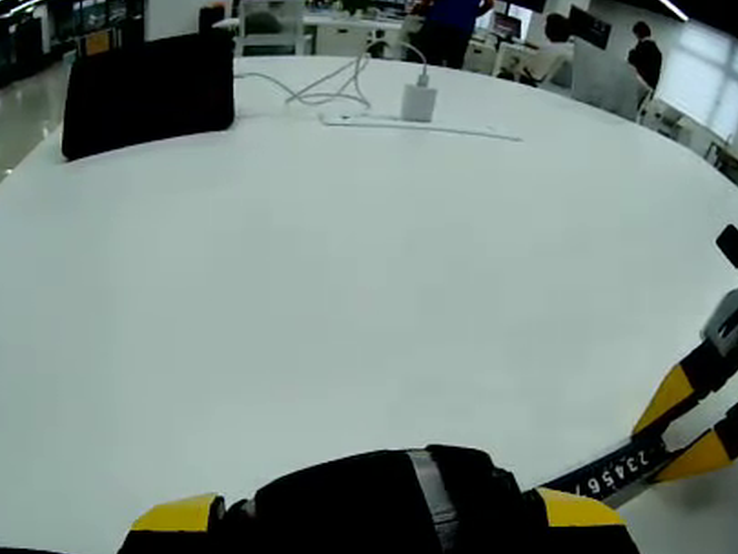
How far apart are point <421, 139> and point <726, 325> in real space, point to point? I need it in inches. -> Approximately 14.5 inches.
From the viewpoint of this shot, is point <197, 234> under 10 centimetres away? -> no
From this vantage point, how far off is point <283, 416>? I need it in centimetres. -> That's 16.4 centimetres.
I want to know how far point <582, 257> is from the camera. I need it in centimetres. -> Somewhere near 28.7 centimetres.
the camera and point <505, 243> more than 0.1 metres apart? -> yes
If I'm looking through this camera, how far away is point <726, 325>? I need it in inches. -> That's 5.6 inches.
